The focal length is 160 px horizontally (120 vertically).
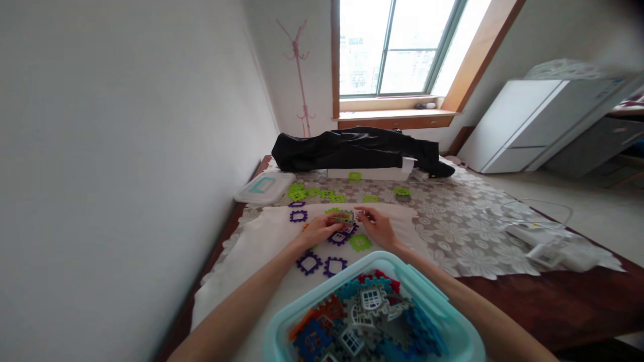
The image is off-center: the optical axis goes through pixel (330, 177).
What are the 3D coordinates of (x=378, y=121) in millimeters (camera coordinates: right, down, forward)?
(600, -926, 1980)

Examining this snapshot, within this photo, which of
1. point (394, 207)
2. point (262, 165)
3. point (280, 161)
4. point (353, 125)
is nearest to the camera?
point (394, 207)

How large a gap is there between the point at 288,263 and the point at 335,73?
1863mm

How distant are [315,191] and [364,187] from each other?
0.203 m

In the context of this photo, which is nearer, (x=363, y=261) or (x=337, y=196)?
(x=363, y=261)

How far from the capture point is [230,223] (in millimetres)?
524

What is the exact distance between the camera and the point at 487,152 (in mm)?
1980

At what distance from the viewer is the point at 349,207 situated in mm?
531

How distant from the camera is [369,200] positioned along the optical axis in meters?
0.589

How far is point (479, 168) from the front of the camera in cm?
218.0

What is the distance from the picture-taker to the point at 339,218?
0.448 meters

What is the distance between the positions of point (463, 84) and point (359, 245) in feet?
8.404

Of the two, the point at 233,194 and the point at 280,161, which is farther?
the point at 280,161

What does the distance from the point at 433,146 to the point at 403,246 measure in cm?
51.0

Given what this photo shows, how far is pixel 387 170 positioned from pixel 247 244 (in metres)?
0.588

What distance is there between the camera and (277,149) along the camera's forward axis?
71.8 centimetres

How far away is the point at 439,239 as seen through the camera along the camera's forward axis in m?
0.445

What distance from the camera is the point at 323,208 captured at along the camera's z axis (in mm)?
544

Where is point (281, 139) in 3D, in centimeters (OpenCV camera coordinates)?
(-21.8, -22.7, 71.1)

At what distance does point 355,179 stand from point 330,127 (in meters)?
1.343

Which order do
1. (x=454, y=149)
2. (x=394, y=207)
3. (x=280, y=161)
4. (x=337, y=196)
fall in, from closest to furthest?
(x=394, y=207) < (x=337, y=196) < (x=280, y=161) < (x=454, y=149)

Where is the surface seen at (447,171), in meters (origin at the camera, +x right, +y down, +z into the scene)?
(0.507, -0.036, 0.689)

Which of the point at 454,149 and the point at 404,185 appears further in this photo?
the point at 454,149
